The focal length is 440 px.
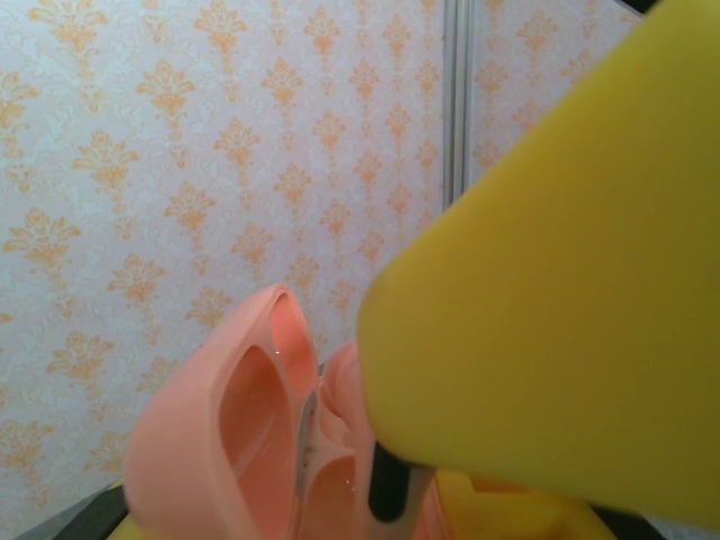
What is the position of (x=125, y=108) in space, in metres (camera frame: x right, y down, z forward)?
(-0.221, -0.157, 0.424)

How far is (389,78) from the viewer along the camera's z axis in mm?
658

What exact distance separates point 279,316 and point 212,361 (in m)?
0.02

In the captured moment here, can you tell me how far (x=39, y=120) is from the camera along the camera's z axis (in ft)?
1.25

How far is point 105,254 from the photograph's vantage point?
1.446 feet

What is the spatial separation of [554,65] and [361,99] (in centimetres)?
28.9

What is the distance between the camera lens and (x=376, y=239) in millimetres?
721

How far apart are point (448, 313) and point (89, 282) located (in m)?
0.48

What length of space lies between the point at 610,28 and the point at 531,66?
0.11 m

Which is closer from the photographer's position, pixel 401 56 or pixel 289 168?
pixel 289 168

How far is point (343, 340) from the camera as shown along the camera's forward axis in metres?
0.72

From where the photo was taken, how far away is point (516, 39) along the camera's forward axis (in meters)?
0.67

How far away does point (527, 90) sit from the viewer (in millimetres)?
683

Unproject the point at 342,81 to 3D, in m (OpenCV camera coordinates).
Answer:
(-0.016, -0.257, 0.599)

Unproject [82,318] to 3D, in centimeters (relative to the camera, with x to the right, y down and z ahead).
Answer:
(-27.2, 4.8, 43.9)

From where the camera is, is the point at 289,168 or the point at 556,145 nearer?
the point at 556,145

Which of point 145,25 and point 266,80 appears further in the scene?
point 266,80

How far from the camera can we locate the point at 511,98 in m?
0.70

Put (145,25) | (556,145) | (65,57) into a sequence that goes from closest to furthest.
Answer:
(556,145)
(65,57)
(145,25)

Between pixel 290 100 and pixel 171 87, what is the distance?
0.493 feet

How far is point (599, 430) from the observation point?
2.6 cm

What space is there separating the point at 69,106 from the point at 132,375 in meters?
0.28

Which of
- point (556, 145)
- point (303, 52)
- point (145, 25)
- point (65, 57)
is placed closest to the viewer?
point (556, 145)
